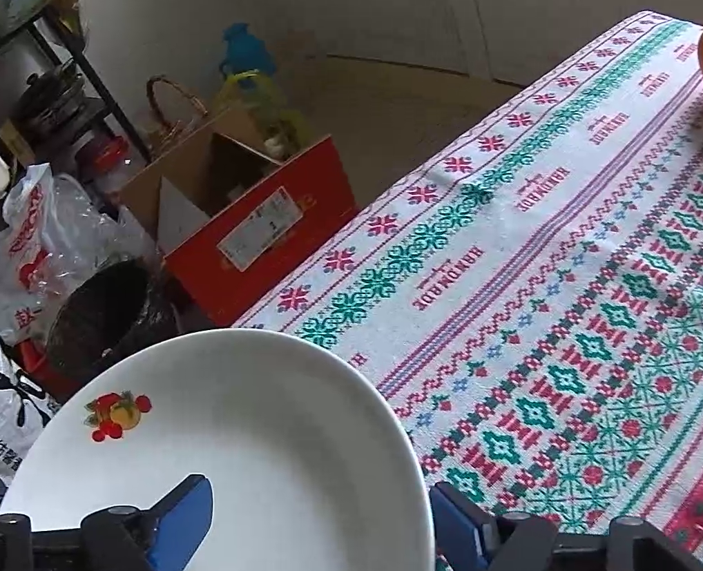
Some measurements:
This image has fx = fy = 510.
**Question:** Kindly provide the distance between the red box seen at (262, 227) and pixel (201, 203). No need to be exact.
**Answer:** The vector from the red box seen at (262, 227) to pixel (201, 203) has a length of 30 cm.

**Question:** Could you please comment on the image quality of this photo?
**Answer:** The image is somewhat soft and grainy, though the main objects are still easy to make out.

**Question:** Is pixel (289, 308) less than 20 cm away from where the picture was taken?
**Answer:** nope

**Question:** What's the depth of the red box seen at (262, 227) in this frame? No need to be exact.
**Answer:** The red box seen at (262, 227) is at a depth of 75 cm.

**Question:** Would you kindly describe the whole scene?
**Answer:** A white dish with a small fruit decoration sits between dark gripper jaws with blue pads, in front of a table covered with a patterned red, green and white cloth. On the floor to the left are an open red cardboard box, a dark bin and some plastic bags. A dark rack holding a few items stands near the wall.

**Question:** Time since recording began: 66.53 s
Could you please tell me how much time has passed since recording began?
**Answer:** 66.53 s have passed since recording began.

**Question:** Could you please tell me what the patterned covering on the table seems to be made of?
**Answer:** Woven fabric

